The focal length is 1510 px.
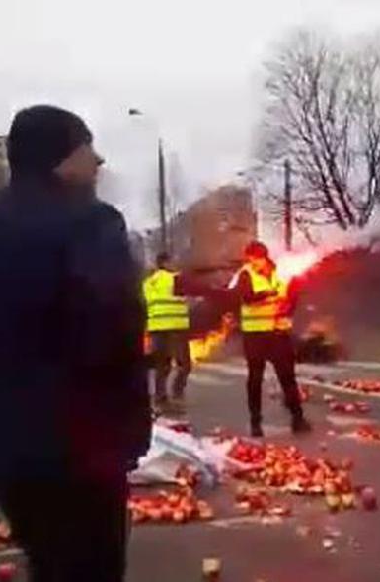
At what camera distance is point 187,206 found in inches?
283

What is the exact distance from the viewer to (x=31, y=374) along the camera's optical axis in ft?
10.8

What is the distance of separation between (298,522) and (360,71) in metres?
2.09

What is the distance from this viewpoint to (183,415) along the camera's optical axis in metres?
12.9

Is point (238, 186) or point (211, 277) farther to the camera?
point (211, 277)

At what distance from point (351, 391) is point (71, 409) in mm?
12604

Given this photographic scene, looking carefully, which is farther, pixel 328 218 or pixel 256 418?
pixel 256 418

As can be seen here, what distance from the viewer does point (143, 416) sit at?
332 centimetres

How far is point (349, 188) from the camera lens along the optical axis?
8.04 m

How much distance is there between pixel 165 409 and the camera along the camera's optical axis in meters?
13.2

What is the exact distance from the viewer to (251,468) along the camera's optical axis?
28.2 feet

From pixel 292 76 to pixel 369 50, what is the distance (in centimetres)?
34

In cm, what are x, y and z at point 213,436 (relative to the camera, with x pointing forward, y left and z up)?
(1078, -17, -104)

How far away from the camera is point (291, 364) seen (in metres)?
11.1

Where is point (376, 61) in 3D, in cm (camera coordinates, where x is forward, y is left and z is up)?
(649, -79, 97)

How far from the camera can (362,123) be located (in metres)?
7.16

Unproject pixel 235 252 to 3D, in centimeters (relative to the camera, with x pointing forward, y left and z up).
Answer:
(997, -30, 25)

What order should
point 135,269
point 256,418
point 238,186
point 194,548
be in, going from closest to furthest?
point 135,269, point 194,548, point 238,186, point 256,418

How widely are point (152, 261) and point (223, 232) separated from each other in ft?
12.6

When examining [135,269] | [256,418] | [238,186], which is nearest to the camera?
[135,269]

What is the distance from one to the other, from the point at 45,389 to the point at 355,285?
7.64 metres

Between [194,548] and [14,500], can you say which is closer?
[14,500]

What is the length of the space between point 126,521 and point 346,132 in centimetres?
418
